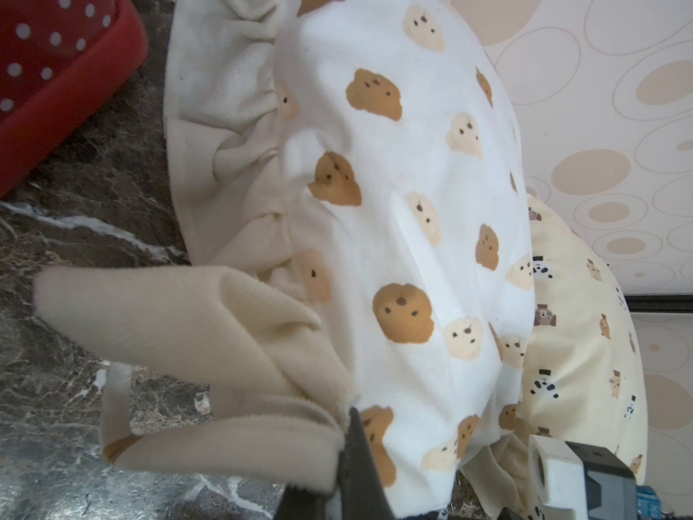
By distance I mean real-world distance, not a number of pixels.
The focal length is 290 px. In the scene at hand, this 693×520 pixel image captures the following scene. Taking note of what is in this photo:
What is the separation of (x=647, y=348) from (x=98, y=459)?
1.01 m

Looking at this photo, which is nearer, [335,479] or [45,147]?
[335,479]

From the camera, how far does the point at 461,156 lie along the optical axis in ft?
0.65

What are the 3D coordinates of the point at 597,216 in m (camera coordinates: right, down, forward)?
(0.493, -0.081, 0.602)

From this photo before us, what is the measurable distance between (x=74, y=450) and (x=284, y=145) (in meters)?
0.21

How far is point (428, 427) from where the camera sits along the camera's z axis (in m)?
0.14

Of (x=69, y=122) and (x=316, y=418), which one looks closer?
(x=316, y=418)

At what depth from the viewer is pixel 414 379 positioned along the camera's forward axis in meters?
0.15

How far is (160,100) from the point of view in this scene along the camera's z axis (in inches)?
8.46

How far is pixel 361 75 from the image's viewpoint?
159 millimetres

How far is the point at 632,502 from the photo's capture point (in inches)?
6.80

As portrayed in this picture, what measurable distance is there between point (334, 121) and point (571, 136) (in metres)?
0.52

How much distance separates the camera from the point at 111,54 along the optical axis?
0.545 feet

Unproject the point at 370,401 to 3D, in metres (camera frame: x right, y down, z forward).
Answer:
(0.011, 0.059, 0.131)

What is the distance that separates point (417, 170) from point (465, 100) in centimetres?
8.2

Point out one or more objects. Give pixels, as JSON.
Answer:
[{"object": "cream ruffle", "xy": [187, 315]}]

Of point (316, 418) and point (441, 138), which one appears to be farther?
point (441, 138)

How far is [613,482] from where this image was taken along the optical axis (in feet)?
0.58
